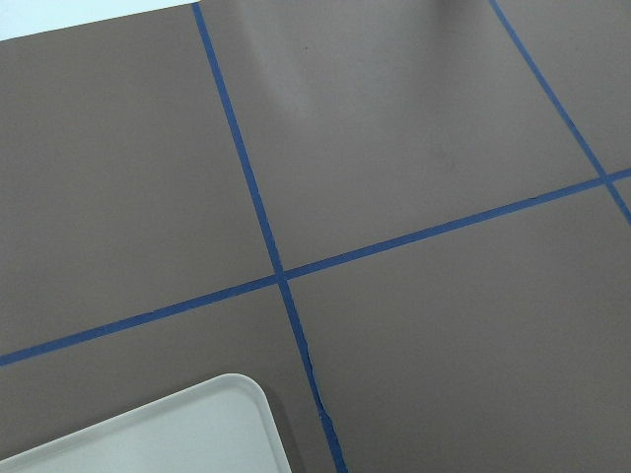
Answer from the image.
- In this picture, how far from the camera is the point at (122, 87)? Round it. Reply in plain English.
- Maybe 55 cm.
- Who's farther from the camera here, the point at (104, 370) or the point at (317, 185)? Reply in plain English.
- That would be the point at (317, 185).
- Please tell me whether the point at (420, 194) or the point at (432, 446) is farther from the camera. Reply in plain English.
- The point at (420, 194), I'd say.
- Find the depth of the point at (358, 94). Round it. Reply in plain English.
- 57 cm or so.
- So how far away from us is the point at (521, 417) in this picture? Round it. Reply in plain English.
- Looks like 44 cm.
